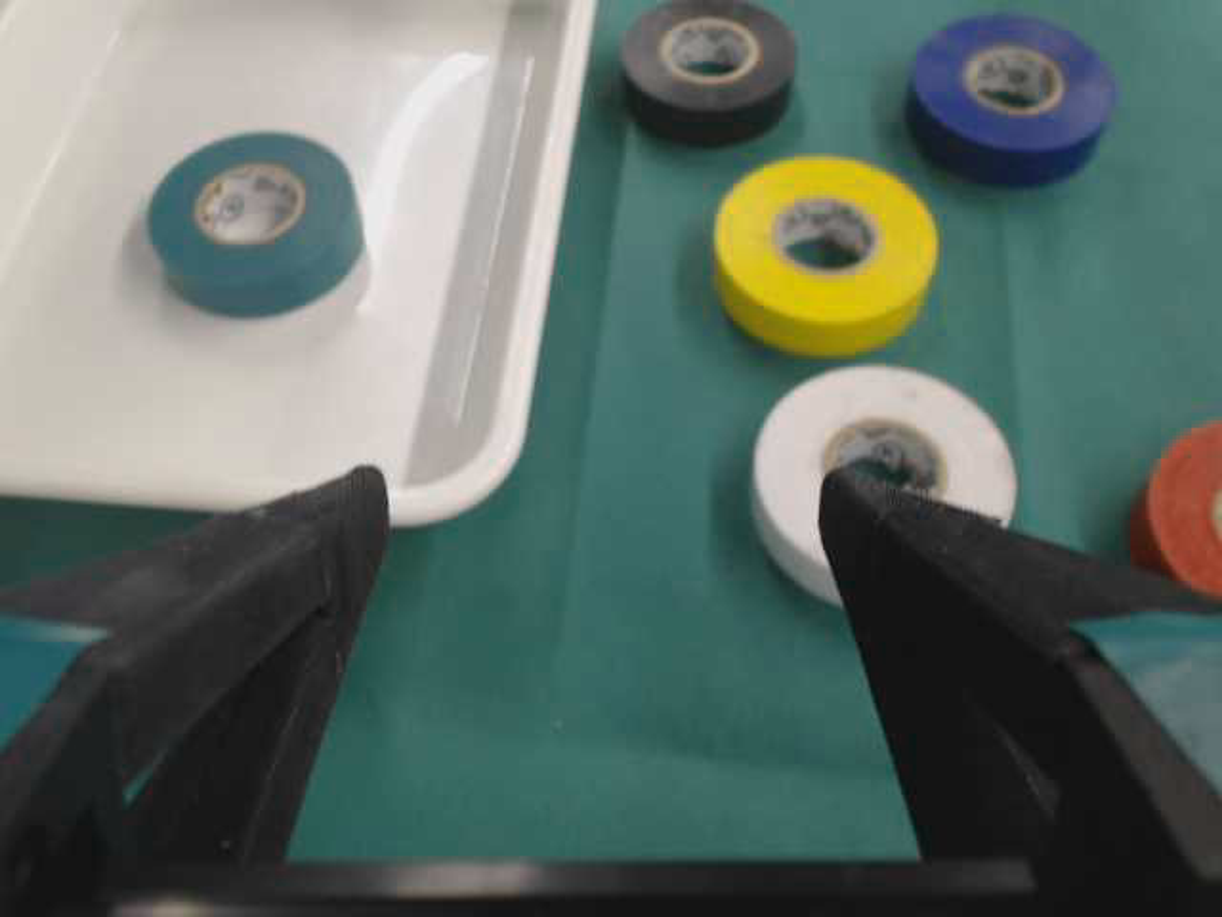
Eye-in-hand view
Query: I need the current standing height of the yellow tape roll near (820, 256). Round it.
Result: 2 cm.
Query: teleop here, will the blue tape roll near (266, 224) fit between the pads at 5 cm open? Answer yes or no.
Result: No.
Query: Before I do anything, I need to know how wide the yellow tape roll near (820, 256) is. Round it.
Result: 7 cm.
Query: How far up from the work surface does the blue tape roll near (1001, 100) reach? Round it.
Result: 2 cm.
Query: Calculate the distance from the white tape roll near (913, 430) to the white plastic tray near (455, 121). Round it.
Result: 22 cm.
